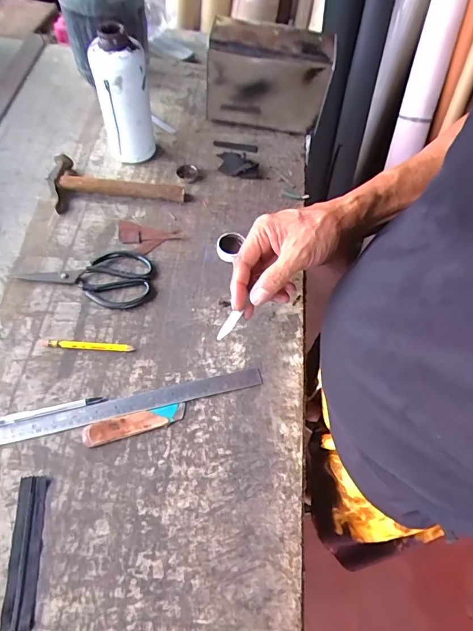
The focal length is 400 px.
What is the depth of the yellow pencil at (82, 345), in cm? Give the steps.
Opposite edges: (42, 343), (134, 348)
Actual size parallel to the image plane ≈ 13.2 cm
Size in the image = √((134 − 42)² + (348 − 343)²) = 92 px
Depth = focal length × actual size ÷ size in the image = 400 × 13.2 ÷ 92 = 57.4 cm
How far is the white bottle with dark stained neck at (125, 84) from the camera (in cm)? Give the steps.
Opposite edges: (108, 21), (141, 163)
Actual size parallel to the image plane ≈ 24.7 cm
Size in the image = √((141 − 108)² + (163 − 21)²) = 146 px
Depth = focal length × actual size ÷ size in the image = 400 × 24.7 ÷ 146 = 67.7 cm
